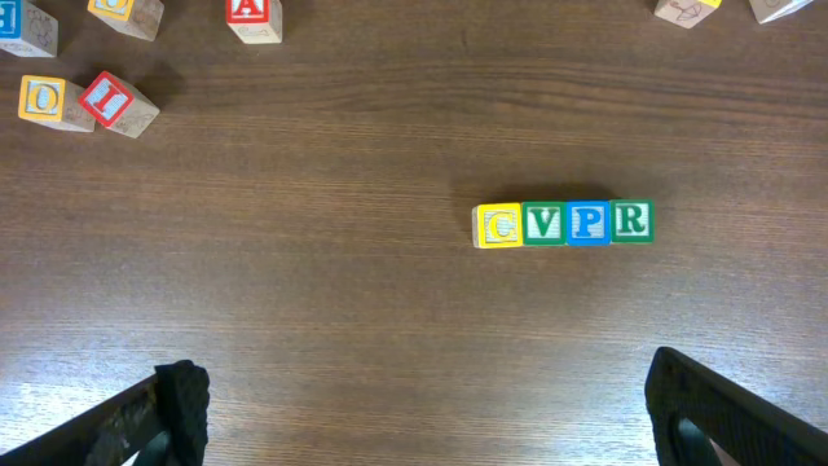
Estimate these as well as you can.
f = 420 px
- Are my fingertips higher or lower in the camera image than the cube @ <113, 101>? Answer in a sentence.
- The fingertips are lower in the camera image.
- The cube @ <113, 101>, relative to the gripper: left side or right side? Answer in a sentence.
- For alignment with the cube @ <113, 101>, the direction of travel is left.
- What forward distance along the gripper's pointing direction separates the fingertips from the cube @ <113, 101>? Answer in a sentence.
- The forward offset of the cube @ <113, 101> from the gripper's fingertips along the tool axis is 229 mm.
